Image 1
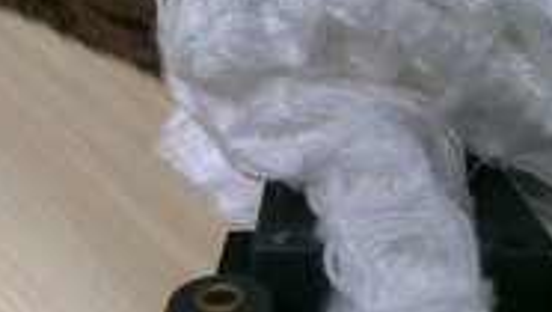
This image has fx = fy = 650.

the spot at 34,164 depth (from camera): 14.6 centimetres.
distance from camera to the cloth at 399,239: 7.3 centimetres.
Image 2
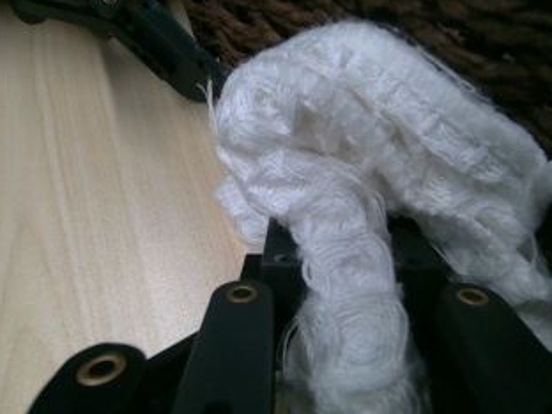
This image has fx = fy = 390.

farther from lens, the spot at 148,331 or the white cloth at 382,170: The spot at 148,331.
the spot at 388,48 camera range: 7.7 centimetres.
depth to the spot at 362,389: 6.3 centimetres.
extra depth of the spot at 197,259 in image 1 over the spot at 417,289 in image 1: 6.2 centimetres.
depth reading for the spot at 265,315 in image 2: 6.4 centimetres.
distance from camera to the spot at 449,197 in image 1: 7.7 centimetres.
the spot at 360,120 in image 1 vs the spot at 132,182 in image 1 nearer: The spot at 360,120 in image 1.
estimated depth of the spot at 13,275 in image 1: 13.3 centimetres.
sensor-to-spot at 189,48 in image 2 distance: 14.7 centimetres.
